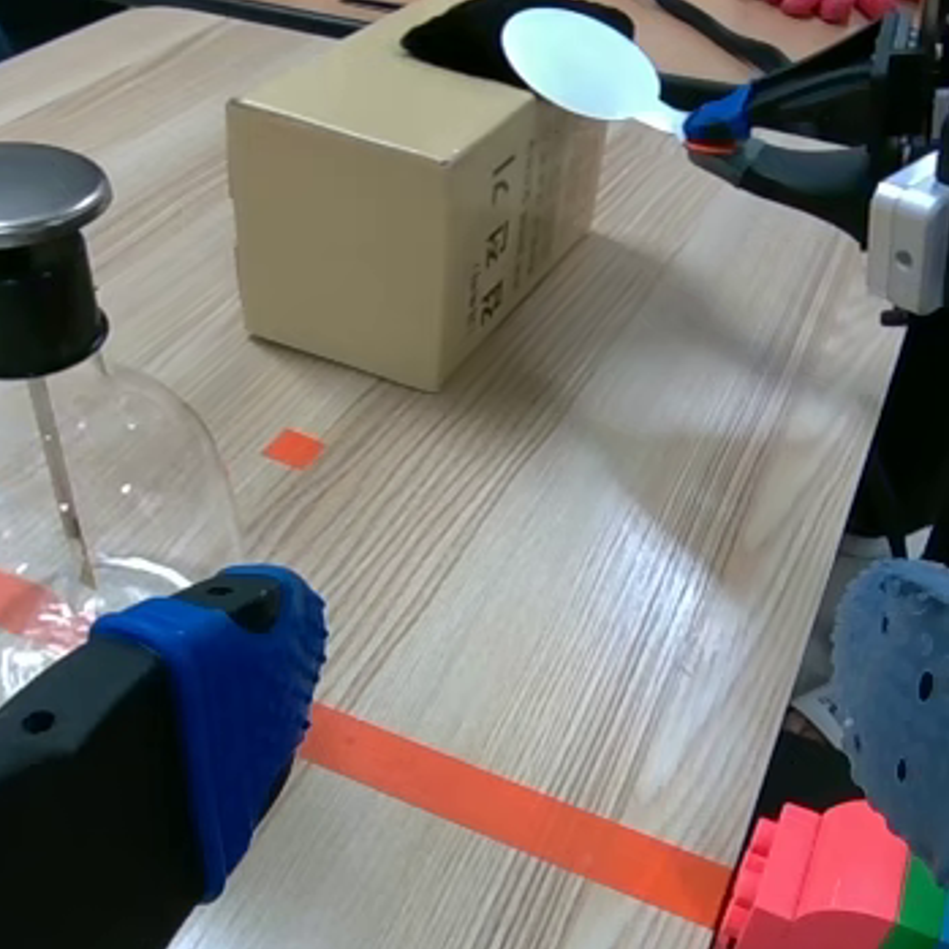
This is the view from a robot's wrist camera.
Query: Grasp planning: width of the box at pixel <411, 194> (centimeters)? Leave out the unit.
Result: 13.7
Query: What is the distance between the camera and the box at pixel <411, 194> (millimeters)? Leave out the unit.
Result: 397
